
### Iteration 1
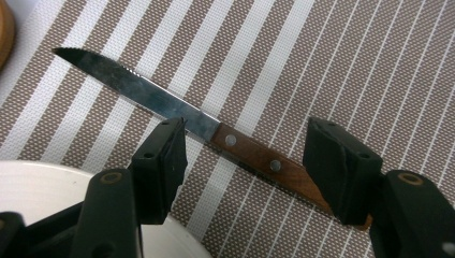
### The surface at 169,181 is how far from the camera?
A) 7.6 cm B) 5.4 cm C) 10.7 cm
A

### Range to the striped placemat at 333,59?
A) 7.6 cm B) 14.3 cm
B

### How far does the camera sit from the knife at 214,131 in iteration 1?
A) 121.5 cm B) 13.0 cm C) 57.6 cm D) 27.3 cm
B

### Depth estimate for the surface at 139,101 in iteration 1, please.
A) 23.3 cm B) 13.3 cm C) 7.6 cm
B


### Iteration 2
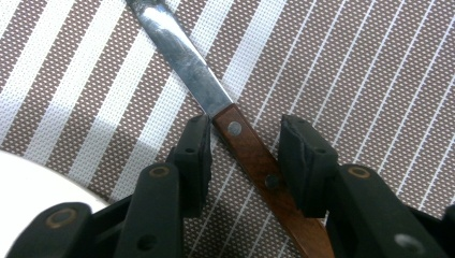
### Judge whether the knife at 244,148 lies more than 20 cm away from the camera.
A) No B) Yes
A

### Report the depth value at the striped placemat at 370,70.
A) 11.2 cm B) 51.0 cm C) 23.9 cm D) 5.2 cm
A

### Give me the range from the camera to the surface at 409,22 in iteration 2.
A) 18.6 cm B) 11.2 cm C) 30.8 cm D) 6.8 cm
B

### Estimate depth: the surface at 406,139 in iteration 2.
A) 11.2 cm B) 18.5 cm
A

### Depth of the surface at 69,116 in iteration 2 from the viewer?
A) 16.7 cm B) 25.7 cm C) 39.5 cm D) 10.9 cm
D

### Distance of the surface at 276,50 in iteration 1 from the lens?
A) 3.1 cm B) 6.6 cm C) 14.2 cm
C

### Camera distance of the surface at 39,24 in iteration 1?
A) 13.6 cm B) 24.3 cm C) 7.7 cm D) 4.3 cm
A

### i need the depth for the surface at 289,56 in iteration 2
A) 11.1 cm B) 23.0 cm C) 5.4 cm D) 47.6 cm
A

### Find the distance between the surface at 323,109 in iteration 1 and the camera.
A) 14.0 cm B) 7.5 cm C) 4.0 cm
A

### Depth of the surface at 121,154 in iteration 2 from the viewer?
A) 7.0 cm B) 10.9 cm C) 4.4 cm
B

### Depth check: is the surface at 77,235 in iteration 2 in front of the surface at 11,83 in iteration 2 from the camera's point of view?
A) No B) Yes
B

